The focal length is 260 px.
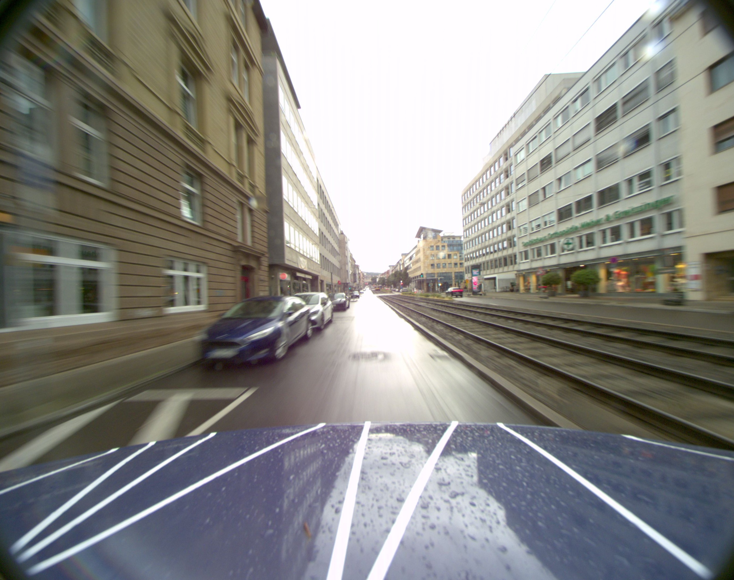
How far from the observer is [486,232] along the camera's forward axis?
5878cm

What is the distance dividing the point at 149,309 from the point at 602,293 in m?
30.4

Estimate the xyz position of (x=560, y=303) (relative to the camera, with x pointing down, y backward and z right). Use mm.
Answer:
(843, -20603, 15364)

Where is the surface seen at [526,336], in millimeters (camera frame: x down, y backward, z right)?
(1381, -8288, 5067)

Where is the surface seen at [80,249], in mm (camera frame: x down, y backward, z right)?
(-942, -5569, -6214)

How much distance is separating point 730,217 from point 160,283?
25.4 metres

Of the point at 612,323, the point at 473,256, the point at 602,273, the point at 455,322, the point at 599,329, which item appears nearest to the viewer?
the point at 599,329

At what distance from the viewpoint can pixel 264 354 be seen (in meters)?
5.33

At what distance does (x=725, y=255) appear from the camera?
44.7 ft

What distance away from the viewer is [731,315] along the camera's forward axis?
421 inches

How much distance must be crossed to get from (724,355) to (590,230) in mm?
22833

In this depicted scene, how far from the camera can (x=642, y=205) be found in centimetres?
1874

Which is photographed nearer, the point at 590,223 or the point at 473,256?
the point at 590,223

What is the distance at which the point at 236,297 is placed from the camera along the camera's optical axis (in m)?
11.7

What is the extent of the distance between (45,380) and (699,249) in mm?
26512

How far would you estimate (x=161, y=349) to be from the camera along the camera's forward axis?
7388mm

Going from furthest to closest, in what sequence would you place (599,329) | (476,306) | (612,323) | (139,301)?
1. (476,306)
2. (612,323)
3. (599,329)
4. (139,301)

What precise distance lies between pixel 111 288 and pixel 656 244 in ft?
94.3

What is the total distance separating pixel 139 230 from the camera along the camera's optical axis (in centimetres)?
693

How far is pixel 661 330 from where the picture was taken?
7.79 meters

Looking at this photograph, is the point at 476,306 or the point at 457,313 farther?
the point at 476,306

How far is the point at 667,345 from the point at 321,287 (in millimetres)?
29554

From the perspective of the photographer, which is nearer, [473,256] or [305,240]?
[305,240]
